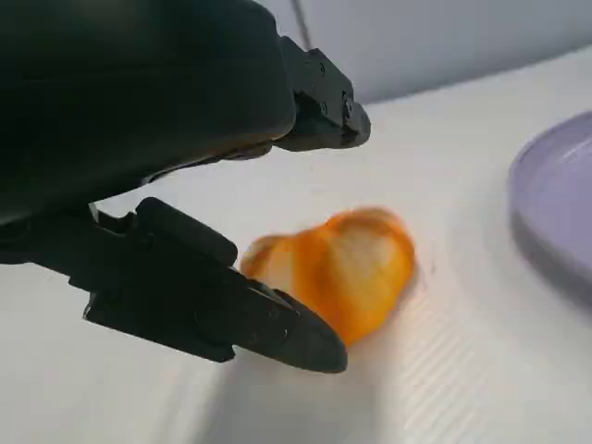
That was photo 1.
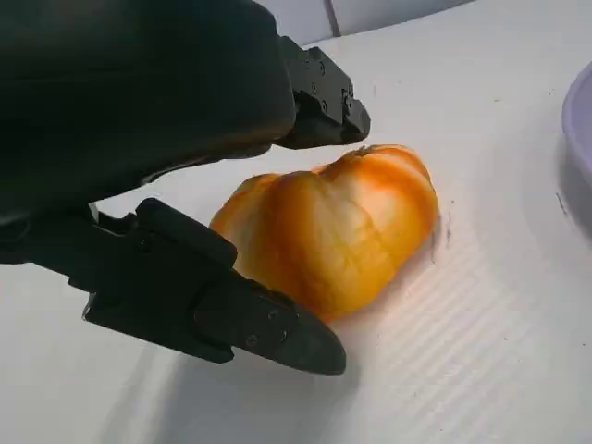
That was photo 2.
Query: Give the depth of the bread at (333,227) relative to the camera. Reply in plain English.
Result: In this image, the depth of the bread at (333,227) is roughly 142mm.
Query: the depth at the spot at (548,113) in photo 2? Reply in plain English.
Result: The spot at (548,113) in photo 2 appears at a camera distance of 222mm.
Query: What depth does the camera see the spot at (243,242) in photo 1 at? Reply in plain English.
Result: The depth of the spot at (243,242) in photo 1 is 335mm.
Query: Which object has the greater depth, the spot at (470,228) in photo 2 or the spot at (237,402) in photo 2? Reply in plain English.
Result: Comparing the spot at (237,402) in photo 2 and the spot at (470,228) in photo 2, the more distant object is the spot at (470,228) in photo 2.
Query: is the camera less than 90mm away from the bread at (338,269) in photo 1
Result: Nope.
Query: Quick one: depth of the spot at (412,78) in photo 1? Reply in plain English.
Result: Looking through the camera, the spot at (412,78) in photo 1 is about 490mm away.
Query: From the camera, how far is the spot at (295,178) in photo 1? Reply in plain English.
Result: The camera sees the spot at (295,178) in photo 1 at a depth of 422mm.
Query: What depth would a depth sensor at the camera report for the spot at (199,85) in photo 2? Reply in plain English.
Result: The image puts the spot at (199,85) in photo 2 at a depth of 67mm.
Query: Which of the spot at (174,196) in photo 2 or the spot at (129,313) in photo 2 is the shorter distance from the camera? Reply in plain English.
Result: Looking at the spot at (174,196) in photo 2 and the spot at (129,313) in photo 2, what sits nearer the lens is the spot at (129,313) in photo 2.
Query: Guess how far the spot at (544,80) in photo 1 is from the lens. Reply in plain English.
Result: The spot at (544,80) in photo 1 appears at a camera distance of 448mm.
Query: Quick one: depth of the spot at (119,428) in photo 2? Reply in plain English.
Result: The camera sees the spot at (119,428) in photo 2 at a depth of 162mm.
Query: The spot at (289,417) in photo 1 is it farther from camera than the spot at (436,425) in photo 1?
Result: Yep.
